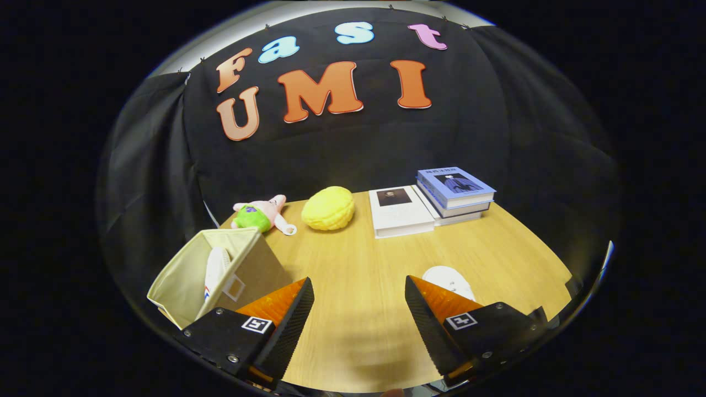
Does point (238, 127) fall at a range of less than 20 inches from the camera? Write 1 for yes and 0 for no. 0
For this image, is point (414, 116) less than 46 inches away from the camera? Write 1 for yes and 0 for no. 1
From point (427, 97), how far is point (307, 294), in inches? 34.6
